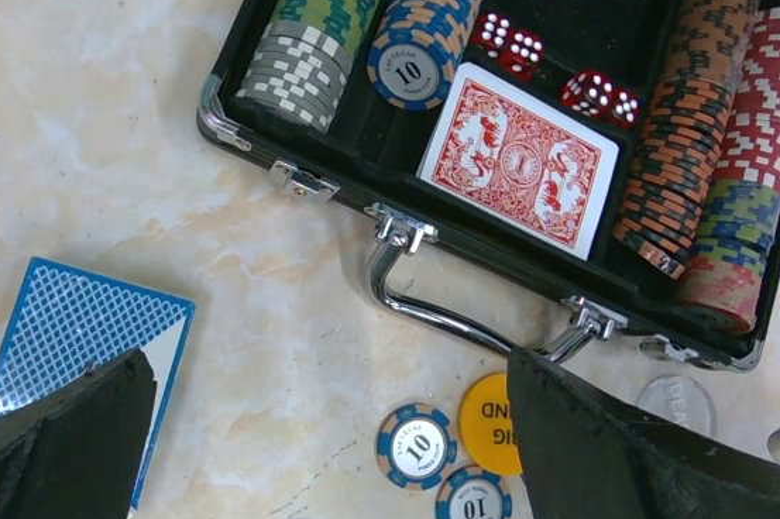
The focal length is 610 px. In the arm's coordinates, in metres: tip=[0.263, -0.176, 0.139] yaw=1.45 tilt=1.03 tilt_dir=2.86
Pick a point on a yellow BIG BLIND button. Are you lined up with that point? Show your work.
Yellow BIG BLIND button: pixel (487, 428)
Spot straight below the gripper: (253, 367)
Error right in the image ~ 0.112 m
Error up in the image ~ -0.028 m
Image right, in the arm's axes = (cos(yaw), sin(yaw)) = (cos(1.45), sin(1.45)) = (0.121, 0.993)
Image up, in the arm's axes = (-sin(yaw), cos(yaw)) = (-0.993, 0.121)
Move = error right * image right + error up * image up = 0.112 * (0.121, 0.993) + (-0.028) * (-0.993, 0.121) = (0.041, 0.108) m
Goal = tip + move = (0.263, -0.176) + (0.041, 0.108) = (0.304, -0.068) m
Length of the move = sqrt(0.041**2 + 0.108**2) = 0.116 m
Lined up (within 0.02 m)? 0.116 >= 0.02, so no
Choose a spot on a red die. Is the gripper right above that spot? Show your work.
Red die: pixel (586, 96)
Spot straight below the gripper: (253, 367)
Error right in the image ~ 0.154 m
Error up in the image ~ 0.132 m
Image right, in the arm's axes = (cos(yaw), sin(yaw)) = (cos(1.45), sin(1.45)) = (0.121, 0.993)
Image up, in the arm's axes = (-sin(yaw), cos(yaw)) = (-0.993, 0.121)
Move = error right * image right + error up * image up = 0.154 * (0.121, 0.993) + 0.132 * (-0.993, 0.121) = (-0.112, 0.169) m
Goal = tip + move = (0.263, -0.176) + (-0.112, 0.169) = (0.151, -0.007) m
Length of the move = sqrt((-0.112)**2 + 0.169**2) = 0.203 m
Lined up (within 0.02 m)? 0.203 >= 0.02, so no
